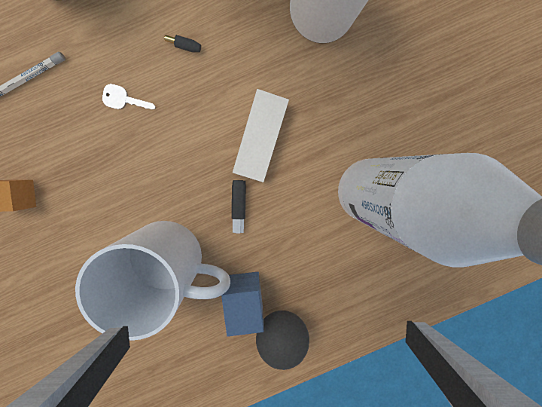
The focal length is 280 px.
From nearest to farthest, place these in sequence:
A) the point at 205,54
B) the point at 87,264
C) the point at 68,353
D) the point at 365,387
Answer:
the point at 87,264, the point at 205,54, the point at 68,353, the point at 365,387

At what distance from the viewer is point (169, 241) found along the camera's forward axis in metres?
0.25

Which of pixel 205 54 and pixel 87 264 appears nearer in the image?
pixel 87 264

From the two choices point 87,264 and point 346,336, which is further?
point 346,336

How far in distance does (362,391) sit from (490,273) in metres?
1.08

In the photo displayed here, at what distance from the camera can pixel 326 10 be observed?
0.23 meters

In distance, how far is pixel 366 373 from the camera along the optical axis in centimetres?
114.9

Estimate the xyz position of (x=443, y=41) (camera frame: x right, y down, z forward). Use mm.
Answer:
(181, -170, 294)

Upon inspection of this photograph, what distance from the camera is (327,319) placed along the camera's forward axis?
329 mm

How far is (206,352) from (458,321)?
120.3 cm

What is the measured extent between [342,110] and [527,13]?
0.22 meters

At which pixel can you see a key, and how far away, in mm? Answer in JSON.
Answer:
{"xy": [121, 98], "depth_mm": 282}

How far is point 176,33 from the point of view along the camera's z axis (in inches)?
11.01

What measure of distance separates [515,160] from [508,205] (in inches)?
10.05

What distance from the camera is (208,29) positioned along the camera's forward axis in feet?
0.92

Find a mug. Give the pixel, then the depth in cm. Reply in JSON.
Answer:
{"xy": [144, 280], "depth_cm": 30.7}

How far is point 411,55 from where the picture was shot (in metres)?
0.29

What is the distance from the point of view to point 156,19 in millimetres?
277

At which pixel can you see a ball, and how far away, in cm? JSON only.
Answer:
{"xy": [283, 340], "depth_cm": 27.2}

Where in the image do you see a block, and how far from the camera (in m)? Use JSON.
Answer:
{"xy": [243, 304], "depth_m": 0.268}

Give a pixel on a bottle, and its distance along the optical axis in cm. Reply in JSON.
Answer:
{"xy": [446, 206], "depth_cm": 14.8}

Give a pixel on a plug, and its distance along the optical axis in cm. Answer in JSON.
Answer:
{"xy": [239, 205], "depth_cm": 29.4}

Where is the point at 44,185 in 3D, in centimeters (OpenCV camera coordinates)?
(-23.5, -1.8, 29.2)
